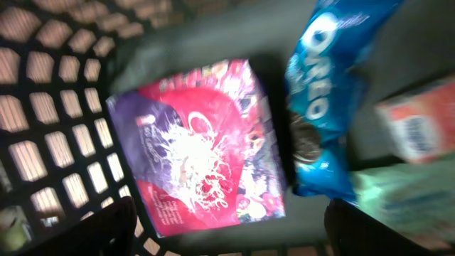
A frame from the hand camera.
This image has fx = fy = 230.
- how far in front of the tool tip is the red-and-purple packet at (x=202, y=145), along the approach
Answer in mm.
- Looks like 75mm.
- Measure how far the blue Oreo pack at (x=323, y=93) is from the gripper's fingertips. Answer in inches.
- Around 4.9in to the blue Oreo pack at (x=323, y=93).
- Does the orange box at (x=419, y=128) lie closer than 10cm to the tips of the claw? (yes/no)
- no
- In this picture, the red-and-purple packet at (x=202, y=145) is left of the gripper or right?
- From what I can see, left.
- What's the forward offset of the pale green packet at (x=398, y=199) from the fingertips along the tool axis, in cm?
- 7.3cm more.
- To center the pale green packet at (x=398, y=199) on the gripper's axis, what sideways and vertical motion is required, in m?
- Shift 0.140m right and 0.063m down.
